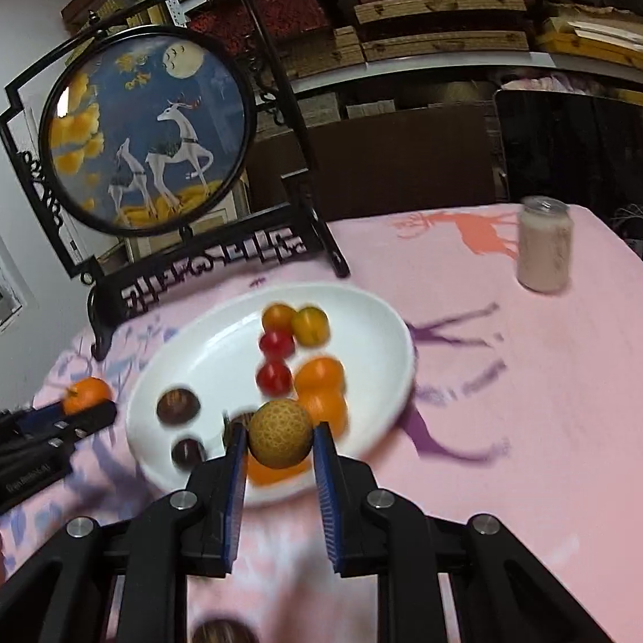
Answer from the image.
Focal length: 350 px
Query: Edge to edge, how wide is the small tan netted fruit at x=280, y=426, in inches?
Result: Best guess: 0.9 in.
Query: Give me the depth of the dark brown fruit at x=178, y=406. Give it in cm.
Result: Roughly 29.7 cm.
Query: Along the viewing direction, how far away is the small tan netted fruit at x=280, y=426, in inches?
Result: Looks like 4.8 in.
